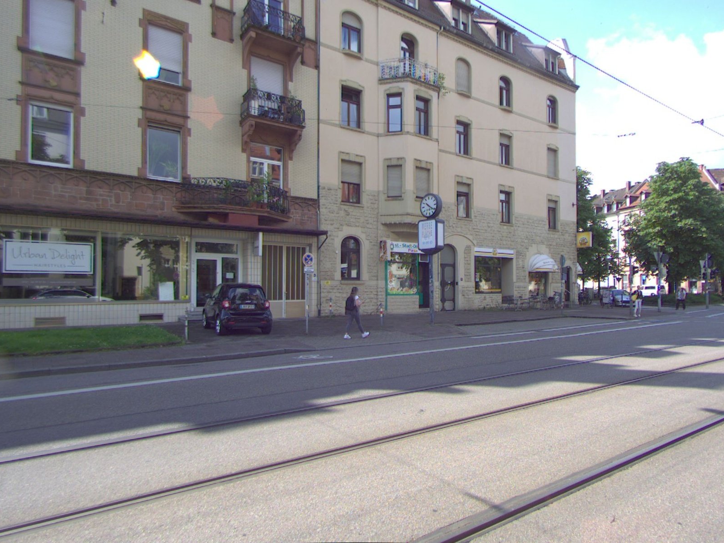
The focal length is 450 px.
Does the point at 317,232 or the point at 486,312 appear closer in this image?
the point at 317,232

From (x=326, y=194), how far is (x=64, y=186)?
1000 centimetres

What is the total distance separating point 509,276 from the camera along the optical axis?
28.0m

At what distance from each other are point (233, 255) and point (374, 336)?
858 cm

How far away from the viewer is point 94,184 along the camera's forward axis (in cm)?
1514

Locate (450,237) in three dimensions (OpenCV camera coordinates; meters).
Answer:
(4.95, -1.80, 24.91)

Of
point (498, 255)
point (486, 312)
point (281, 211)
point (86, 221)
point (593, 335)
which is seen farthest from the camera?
point (498, 255)

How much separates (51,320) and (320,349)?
31.0ft

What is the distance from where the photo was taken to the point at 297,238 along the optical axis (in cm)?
1947

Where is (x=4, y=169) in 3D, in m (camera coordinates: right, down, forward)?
(-11.02, -3.01, 13.72)

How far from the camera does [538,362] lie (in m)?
8.67

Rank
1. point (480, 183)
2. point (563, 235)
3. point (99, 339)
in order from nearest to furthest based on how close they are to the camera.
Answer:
point (99, 339) → point (480, 183) → point (563, 235)

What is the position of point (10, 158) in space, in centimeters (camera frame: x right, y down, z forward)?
(-1089, -337, 1376)

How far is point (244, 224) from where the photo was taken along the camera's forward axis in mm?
17253

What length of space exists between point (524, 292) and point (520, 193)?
20.0 feet

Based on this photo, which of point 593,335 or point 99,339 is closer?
point 99,339

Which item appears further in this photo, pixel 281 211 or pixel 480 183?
pixel 480 183

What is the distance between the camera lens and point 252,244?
1811 cm

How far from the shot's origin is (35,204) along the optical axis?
1386 centimetres

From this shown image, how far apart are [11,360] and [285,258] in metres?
11.6

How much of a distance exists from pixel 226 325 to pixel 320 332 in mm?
2879

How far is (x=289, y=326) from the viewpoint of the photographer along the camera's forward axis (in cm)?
1512

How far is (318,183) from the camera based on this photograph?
20.1 meters
